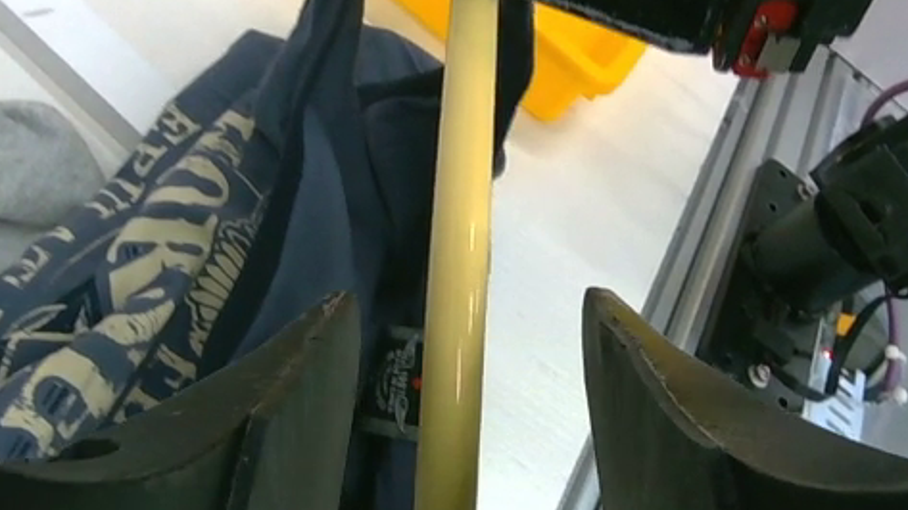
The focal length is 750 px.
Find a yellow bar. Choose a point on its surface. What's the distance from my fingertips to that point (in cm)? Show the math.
Where the fingertips would meet: pixel (467, 310), depth ~ 14.9 cm
Yellow bar: pixel (446, 486), depth ~ 13.9 cm
Forward = object depth - fingertip depth = 13.9 - 14.9 = -1.0 cm
Right of the fingertips ~ -0.4 cm
Down from the fingertips ~ 3.2 cm
Straight-line distance = sqrt(forward**2 + right**2 + down**2) = sqrt((-1.0)**2 + (-0.4)**2 + 3.2**2) = 3.4 cm
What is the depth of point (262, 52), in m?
0.346
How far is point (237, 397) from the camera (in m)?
0.092
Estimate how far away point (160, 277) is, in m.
0.249
